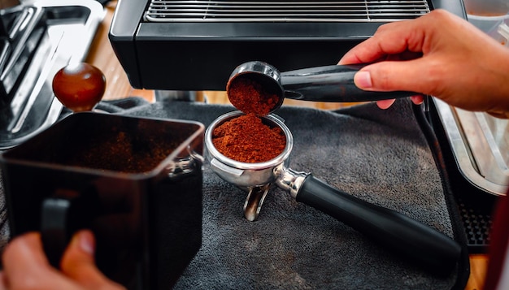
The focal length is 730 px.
The black portafilter handle at column 384, row 226 lies at roughly 20.9 inches from the camera.
In real life, the black portafilter handle at column 384, row 226 is about 5.0 inches long.
